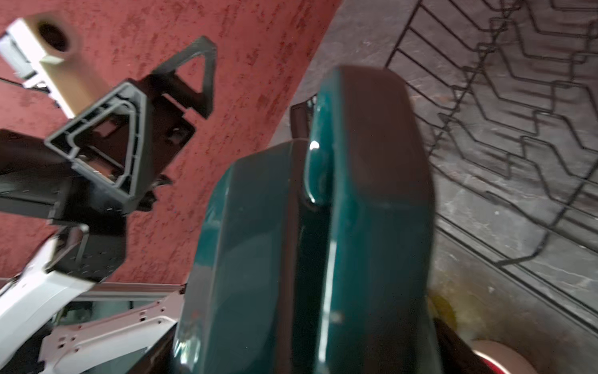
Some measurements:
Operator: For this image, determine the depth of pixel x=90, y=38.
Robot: It's 49.3 centimeters away.
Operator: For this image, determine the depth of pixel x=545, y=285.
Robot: It's 26.4 centimeters away.
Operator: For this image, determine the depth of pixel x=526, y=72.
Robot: It's 31.6 centimeters away.
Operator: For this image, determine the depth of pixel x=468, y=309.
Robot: It's 30.6 centimeters away.
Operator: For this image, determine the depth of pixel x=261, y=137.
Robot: It's 75.8 centimeters away.
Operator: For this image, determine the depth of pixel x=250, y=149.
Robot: It's 75.6 centimeters away.
